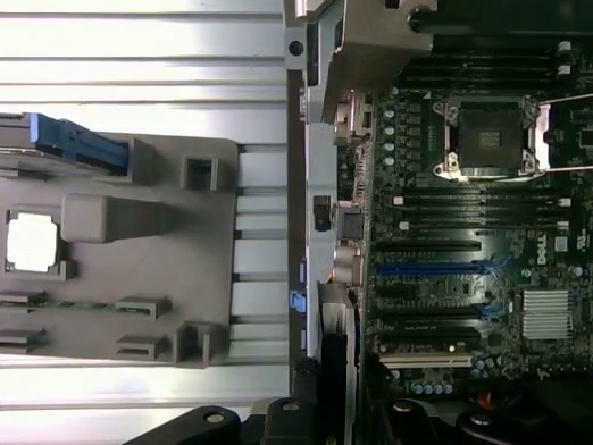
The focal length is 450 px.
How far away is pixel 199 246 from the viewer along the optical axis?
414 millimetres

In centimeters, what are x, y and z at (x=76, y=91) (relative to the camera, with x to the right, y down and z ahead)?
(-20.2, -12.1, 42.2)

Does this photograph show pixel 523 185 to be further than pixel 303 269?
Yes

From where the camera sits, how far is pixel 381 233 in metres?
0.395

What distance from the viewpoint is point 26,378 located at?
1.393 feet

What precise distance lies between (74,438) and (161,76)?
34.9cm

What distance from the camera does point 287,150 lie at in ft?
1.313

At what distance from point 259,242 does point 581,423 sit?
29.1 cm

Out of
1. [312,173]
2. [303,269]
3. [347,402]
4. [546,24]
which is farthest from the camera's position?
[546,24]

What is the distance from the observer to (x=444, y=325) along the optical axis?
15.51 inches

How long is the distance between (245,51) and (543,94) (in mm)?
271

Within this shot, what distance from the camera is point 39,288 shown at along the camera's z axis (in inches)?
16.29

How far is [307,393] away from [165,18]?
1.314 feet

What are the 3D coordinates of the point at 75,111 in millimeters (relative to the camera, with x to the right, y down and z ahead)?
(-203, -102, 423)

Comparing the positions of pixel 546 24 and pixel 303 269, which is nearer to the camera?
pixel 303 269

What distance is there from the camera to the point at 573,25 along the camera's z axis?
37.0 cm

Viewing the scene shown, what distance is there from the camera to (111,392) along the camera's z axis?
0.422 meters
